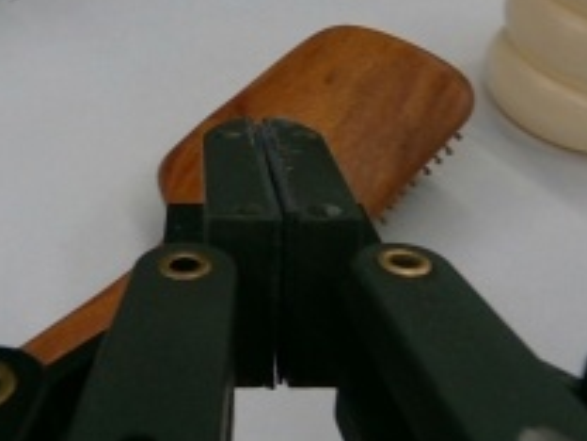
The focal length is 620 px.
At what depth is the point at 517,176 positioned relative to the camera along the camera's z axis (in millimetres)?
302

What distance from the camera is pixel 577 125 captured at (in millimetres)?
301

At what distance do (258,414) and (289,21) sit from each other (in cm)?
25.7

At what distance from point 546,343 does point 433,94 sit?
0.334ft

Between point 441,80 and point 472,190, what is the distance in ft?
0.20

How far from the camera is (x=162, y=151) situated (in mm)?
290

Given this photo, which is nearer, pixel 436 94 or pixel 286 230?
pixel 286 230

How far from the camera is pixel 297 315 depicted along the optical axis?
0.09 m

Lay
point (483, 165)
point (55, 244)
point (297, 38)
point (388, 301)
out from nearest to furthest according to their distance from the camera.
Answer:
point (388, 301), point (55, 244), point (483, 165), point (297, 38)

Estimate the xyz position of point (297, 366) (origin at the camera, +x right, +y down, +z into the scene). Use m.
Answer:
(0.000, 0.020, 0.087)

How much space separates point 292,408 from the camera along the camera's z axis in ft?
0.70

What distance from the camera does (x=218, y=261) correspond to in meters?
0.08

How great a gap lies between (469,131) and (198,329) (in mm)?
282

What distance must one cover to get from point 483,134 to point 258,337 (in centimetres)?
26.2

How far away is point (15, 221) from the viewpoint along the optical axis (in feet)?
0.83

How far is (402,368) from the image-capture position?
6.4 cm

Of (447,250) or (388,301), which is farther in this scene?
(447,250)

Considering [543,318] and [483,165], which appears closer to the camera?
[543,318]

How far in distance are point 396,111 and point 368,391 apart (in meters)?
0.18

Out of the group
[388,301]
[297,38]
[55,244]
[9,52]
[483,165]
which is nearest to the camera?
[388,301]

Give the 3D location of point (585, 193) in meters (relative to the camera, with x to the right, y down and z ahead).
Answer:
(0.132, -0.013, 0.298)

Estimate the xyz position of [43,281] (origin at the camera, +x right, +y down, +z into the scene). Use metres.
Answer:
(-0.099, 0.024, 0.234)

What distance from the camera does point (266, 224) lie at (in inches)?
3.26
